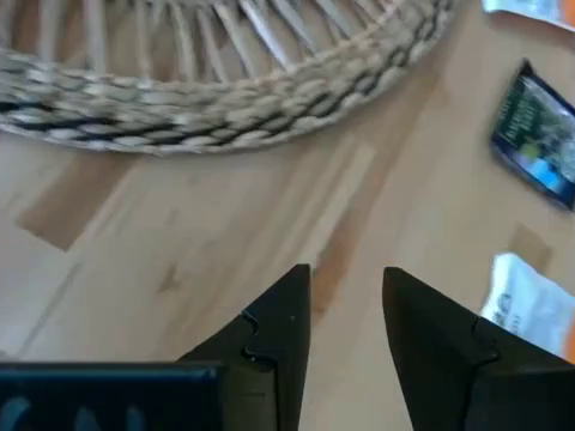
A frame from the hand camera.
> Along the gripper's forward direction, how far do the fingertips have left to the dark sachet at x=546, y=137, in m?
Approximately 0.140 metres.
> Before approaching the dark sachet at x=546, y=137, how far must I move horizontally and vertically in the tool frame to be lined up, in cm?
Go 12.7 centimetres right and 2.3 centimetres up.
